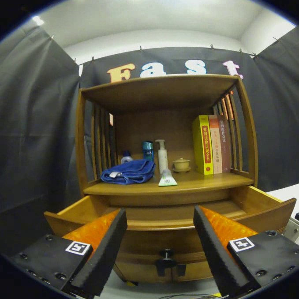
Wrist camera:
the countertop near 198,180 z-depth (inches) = 19.1
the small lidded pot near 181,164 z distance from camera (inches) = 25.9
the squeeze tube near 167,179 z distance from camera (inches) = 18.9
